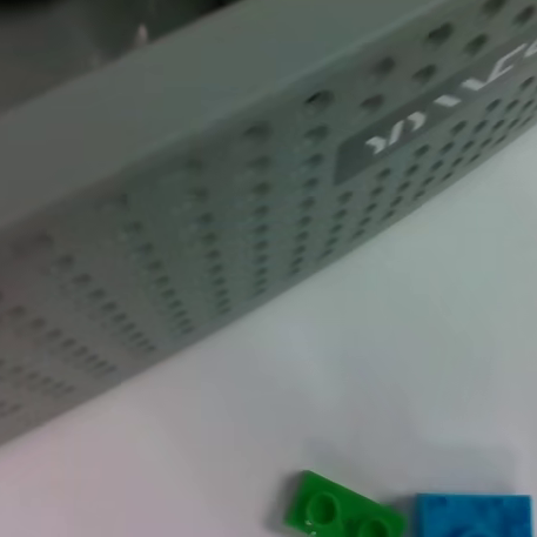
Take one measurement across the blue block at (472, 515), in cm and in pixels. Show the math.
Physical size ≈ 3.4 cm
Edges: (413, 515), (531, 515)
Size in the image = 531 - 413 = 118 px
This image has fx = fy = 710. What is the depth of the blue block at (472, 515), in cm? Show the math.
Distance from the camera = focal length · physical size / size in the image = 710 · 3.4 / 118 = 20.5 cm
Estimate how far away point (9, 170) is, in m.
0.08
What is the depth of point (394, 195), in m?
0.17
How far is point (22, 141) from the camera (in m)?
0.08
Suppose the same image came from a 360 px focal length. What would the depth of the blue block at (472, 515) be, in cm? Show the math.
Distance from the camera = focal length · physical size / size in the image = 360 · 3.4 / 118 = 10.4 cm
